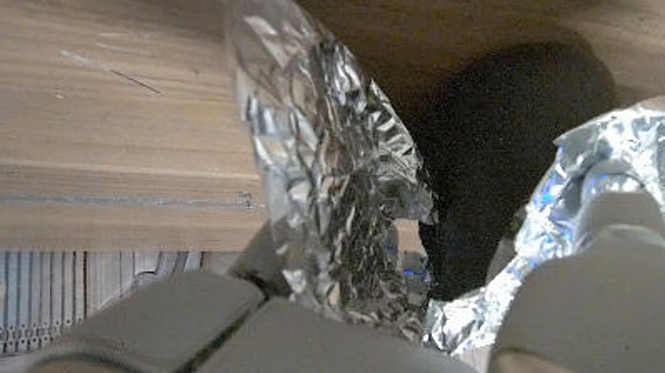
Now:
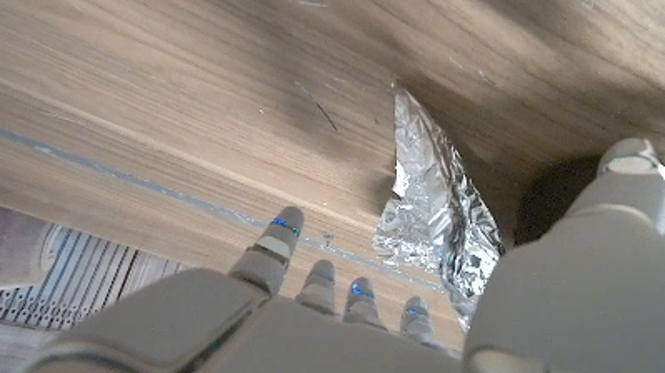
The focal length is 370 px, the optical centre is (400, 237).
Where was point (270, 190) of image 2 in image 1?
[151, 171]
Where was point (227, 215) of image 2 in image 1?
[133, 203]
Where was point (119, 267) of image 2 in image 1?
[73, 272]
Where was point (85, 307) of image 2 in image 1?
[57, 320]
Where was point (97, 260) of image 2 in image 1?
[49, 272]
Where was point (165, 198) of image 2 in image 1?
[59, 205]
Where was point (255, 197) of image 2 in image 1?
[143, 181]
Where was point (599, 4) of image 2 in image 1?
out of view
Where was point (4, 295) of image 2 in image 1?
out of view
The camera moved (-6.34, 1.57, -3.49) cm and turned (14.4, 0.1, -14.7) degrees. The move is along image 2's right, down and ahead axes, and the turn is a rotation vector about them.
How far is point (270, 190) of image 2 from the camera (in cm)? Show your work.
Same point in image 1: (151, 171)
Lens distortion: small
With the camera's turn undone = (151, 171) rotated by (-14.4, -0.1, 14.7) degrees = (171, 205)
Parallax in x = 171 - 270 = -99 px
Pixels from centre = 171 - 400 = -229 px
Depth = (focal length * move right - pixels from centre * move ahead) / parallax = (370 * (-6.34) - (-229) * (-3.49)) / (-99) = (-2345.8 - 799.21) / (-99) = -3145.01 / (-99) = 31.8 cm
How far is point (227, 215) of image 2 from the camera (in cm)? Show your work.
Same point in image 1: (133, 203)
Lens distortion: small
With the camera's turn undone = (133, 203) rotated by (-14.4, -0.1, 14.7) degrees = (141, 229)
Parallax in x = 141 - 227 = -86 px
Pixels from centre = 141 - 400 = -259 px
Depth = (focal length * move right - pixels from centre * move ahead) / parallax = (370 * (-6.34) - (-259) * (-3.49)) / (-86) = (-2345.8 - 903.91) / (-86) = -3249.71 / (-86) = 37.8 cm
